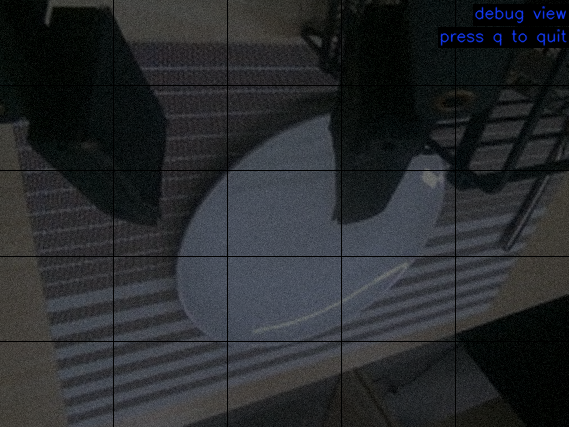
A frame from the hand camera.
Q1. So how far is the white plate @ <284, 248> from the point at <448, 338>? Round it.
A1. Looks like 200 cm.

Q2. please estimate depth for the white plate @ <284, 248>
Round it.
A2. About 34 cm.

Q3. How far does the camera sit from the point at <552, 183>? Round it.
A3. Depth: 45 cm.

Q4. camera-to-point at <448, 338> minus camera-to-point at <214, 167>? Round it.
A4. Something like 184 cm.

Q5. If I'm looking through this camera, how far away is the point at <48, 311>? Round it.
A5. 29 cm or so.

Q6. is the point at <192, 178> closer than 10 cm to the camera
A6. No

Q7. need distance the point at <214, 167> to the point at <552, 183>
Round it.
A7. It's about 34 cm.

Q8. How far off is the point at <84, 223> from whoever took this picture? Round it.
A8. The point at <84, 223> sits about 27 cm away.

